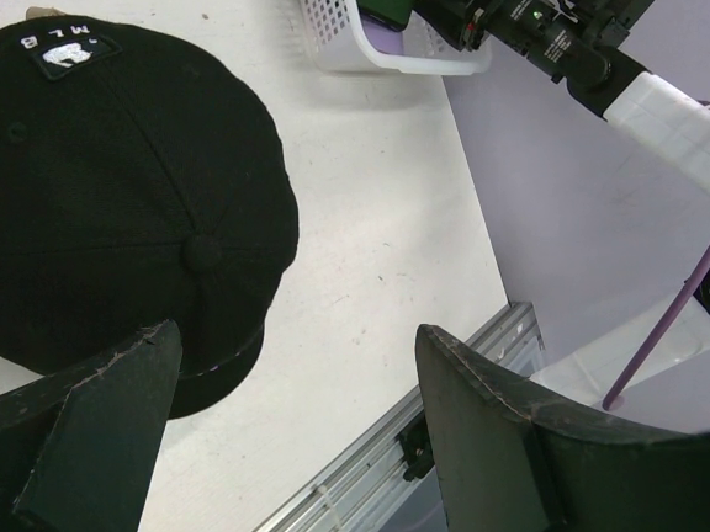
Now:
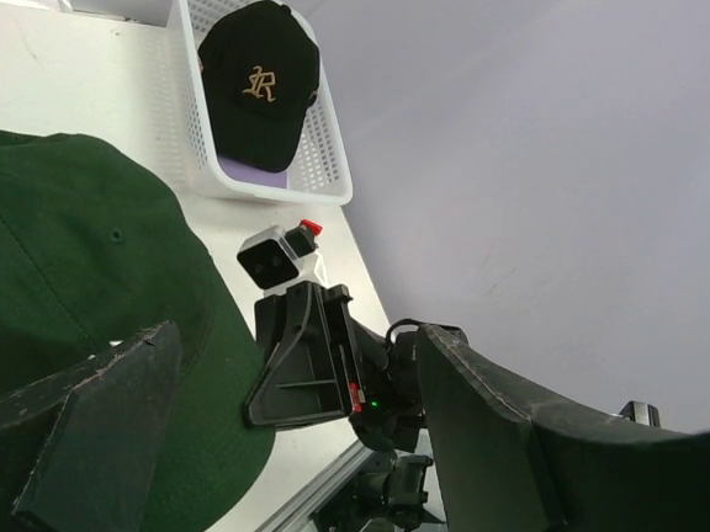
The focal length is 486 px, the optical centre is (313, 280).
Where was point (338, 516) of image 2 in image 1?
[425, 439]
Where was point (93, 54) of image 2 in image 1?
out of view
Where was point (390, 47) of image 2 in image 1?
out of view
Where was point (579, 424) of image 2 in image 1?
on the gripper
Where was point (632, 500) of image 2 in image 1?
on the gripper
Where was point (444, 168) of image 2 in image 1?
hidden
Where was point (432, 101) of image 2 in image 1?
out of view
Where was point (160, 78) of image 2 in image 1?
out of view
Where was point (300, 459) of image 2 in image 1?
[388, 378]
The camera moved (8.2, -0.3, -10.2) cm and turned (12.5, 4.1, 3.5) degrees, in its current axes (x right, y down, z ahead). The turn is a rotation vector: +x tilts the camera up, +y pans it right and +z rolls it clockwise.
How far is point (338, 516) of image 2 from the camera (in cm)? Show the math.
In image 1: (425, 439)
Lens distortion: small
Corrected for the turn = (425, 439) rotated by (-12.5, -4.1, -3.5) degrees = (412, 557)
Parallax in x = 412 - 338 = 74 px
Pixels from centre = 412 - 313 = 99 px
Depth = (focal length · move right - pixels from centre · move ahead) / parallax = (486 · 8.2 - 99 · (-10.2)) / 74 = (3985.2 - (-1009.8)) / 74 = 4995 / 74 = 67.5 cm
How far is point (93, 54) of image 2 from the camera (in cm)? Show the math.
In image 1: out of view, so can't triangulate
Depth by eye ≈ 63.5 cm
